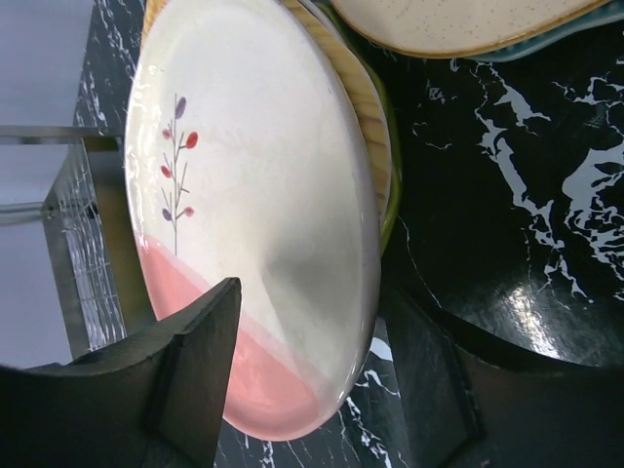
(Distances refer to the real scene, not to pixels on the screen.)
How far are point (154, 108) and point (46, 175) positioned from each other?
73.6cm

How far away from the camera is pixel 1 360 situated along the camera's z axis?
0.728 meters

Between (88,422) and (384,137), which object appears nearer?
(88,422)

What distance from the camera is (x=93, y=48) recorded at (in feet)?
1.757

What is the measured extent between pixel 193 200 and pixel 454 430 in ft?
0.548

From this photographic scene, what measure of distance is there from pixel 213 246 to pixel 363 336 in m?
0.101

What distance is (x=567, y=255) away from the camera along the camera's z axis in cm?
14.7

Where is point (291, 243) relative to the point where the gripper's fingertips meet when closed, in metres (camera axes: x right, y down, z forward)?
(-0.008, -0.017, -0.003)

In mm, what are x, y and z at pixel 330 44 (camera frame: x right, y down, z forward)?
(5, -71, 139)

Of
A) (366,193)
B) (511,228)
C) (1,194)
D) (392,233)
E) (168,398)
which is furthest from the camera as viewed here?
(1,194)

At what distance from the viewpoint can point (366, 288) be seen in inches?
4.75

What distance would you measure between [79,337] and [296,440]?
1.595 feet

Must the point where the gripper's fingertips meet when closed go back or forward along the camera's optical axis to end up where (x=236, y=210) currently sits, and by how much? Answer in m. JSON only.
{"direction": "forward", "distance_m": 0.022}

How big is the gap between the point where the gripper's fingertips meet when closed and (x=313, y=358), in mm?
27

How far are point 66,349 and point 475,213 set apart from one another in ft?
2.946

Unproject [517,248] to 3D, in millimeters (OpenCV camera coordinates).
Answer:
(85, 4, 161)

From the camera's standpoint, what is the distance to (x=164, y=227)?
0.780 feet

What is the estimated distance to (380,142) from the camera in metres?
0.139

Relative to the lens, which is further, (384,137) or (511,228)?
(511,228)

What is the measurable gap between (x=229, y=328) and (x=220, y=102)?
0.096 metres

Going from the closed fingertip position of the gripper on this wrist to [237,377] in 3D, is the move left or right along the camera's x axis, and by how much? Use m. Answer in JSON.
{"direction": "left", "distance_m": 0.038}

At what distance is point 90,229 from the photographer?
0.690 metres

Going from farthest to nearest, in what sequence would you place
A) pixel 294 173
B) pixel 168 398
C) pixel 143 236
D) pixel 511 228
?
pixel 143 236
pixel 511 228
pixel 294 173
pixel 168 398

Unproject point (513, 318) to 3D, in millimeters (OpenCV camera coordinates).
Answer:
(87, 35, 167)

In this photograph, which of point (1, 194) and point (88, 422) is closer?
point (88, 422)

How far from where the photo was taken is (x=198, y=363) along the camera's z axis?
9.5 cm

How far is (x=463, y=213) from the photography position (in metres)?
0.176
